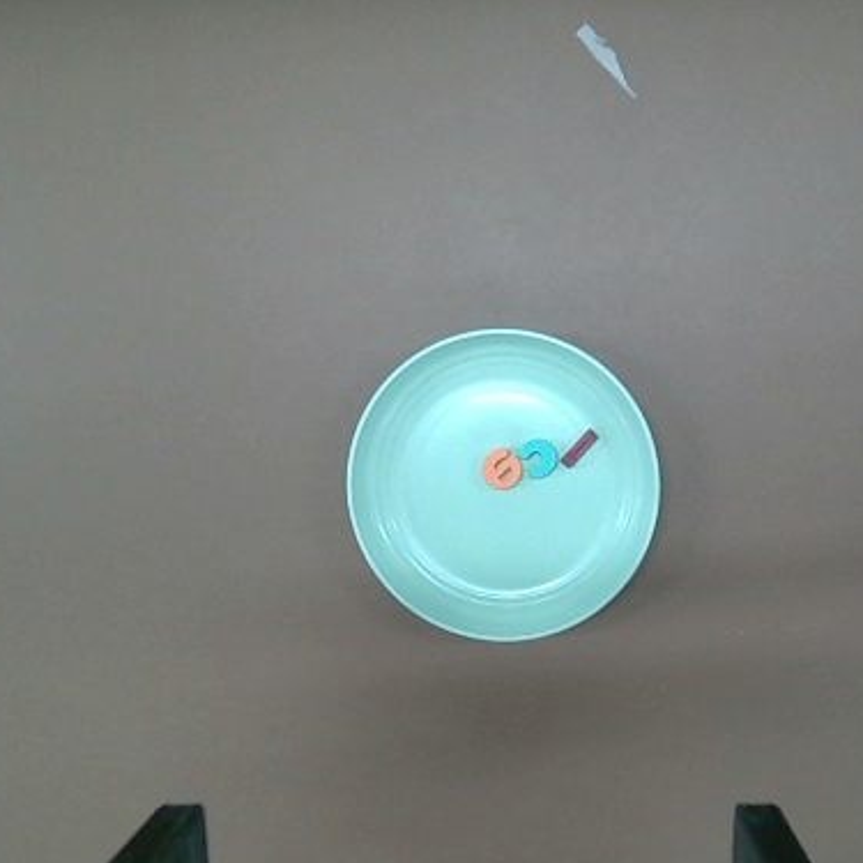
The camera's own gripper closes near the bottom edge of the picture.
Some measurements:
**Determine how far the end effector tips are from the green plate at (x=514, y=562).**
41.9 cm

